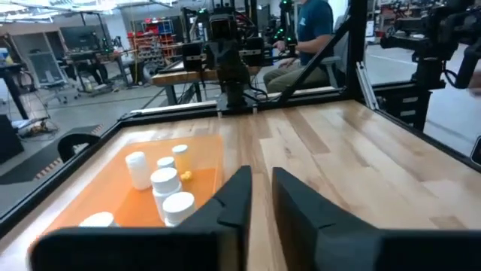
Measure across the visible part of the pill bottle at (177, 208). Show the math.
Physical size ≈ 3.4 cm
Endpoints: (163, 210), (195, 207)
Size in the image = sqrt((195 - 163)^2 + (210 - 207)^2) = 32 px
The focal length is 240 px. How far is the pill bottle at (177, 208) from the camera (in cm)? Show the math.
Distance from the camera = focal length * physical size / size in the image = 240 * 3.4 / 32 = 25.5 cm
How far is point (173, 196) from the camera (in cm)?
28.5
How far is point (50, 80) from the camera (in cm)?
402.8
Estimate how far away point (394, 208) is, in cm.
32.3
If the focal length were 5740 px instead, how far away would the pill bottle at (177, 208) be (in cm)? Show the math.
Distance from the camera = focal length * physical size / size in the image = 5740 * 3.4 / 32 = 609.9 cm
